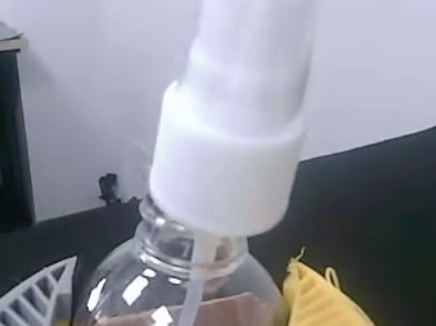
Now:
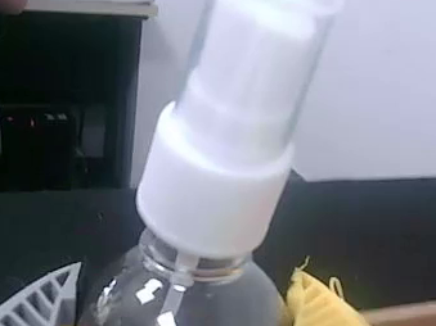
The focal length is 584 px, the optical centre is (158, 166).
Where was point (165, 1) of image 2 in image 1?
[32, 34]
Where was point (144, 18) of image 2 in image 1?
[17, 51]
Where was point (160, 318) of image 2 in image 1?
moved
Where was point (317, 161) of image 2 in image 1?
hidden
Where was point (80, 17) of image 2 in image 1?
out of view
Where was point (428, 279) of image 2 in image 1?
hidden
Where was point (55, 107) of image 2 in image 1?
out of view
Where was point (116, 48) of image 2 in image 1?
out of view
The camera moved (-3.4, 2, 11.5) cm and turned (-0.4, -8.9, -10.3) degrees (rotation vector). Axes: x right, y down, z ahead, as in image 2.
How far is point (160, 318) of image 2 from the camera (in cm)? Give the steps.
Match in image 1: it moved, so can't triangulate
Depth by eye ≈ 10.7 cm
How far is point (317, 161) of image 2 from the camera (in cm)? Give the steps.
Match in image 1: hidden, so can't triangulate
Depth by eye ≈ 130.5 cm
